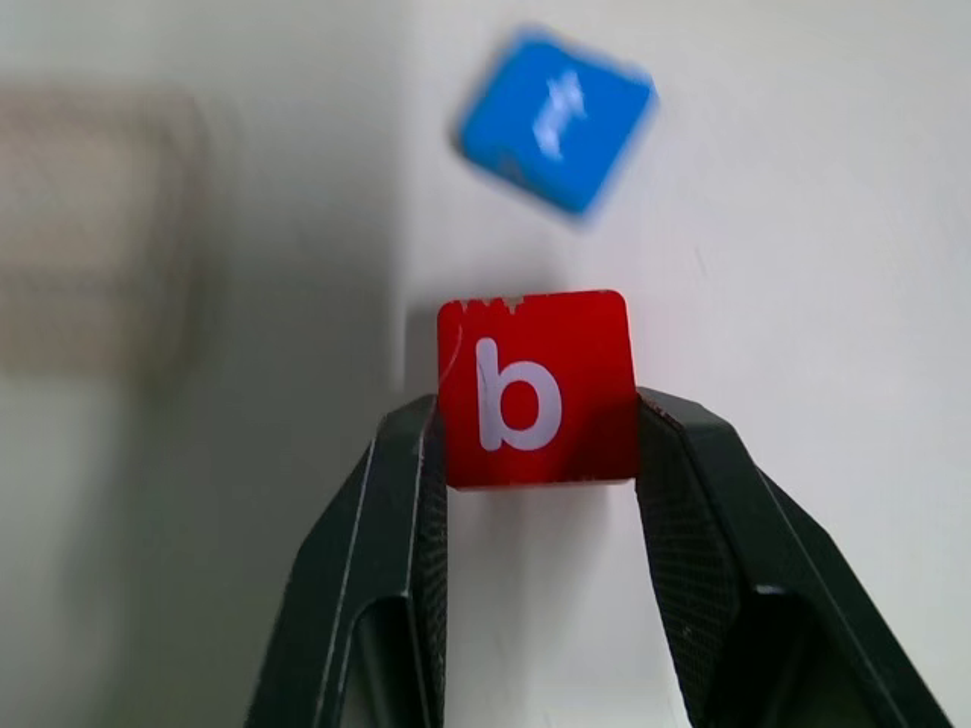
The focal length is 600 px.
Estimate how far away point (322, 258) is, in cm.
12.5
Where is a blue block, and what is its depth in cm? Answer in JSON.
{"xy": [554, 117], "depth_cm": 12.5}
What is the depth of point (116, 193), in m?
0.12
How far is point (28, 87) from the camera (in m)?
0.12
